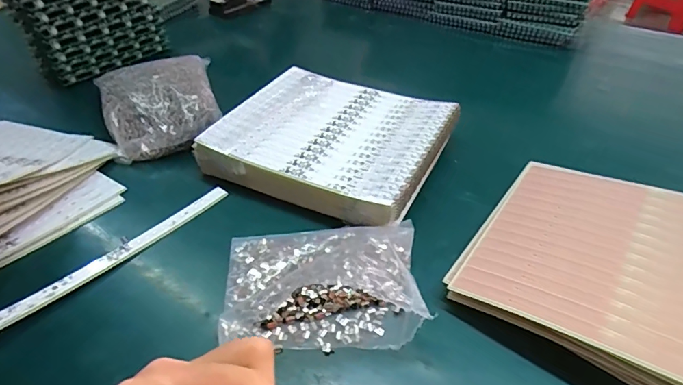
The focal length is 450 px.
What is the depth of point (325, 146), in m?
0.60
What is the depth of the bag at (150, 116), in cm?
71.7
